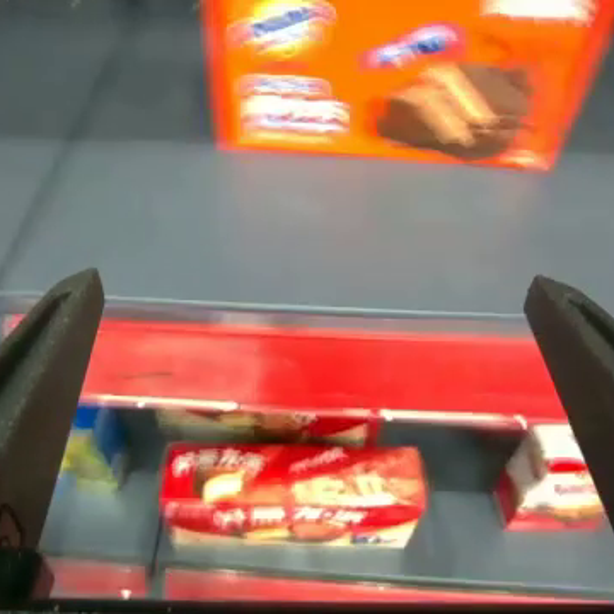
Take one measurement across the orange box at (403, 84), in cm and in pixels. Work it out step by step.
Actual size ≈ 18.1 cm
Endpoints: (212, 84), (589, 84)
Size in pixels = 589 − 212 = 377 px
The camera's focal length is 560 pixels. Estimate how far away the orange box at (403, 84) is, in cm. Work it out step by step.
Depth = focal length × actual size / size in pixels = 560 × 18.1 / 377 = 26.9 cm
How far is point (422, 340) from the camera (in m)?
0.23
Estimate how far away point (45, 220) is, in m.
0.28
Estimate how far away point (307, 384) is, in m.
0.24
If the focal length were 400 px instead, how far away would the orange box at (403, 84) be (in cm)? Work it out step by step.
Depth = focal length × actual size / size in pixels = 400 × 18.1 / 377 = 19.2 cm
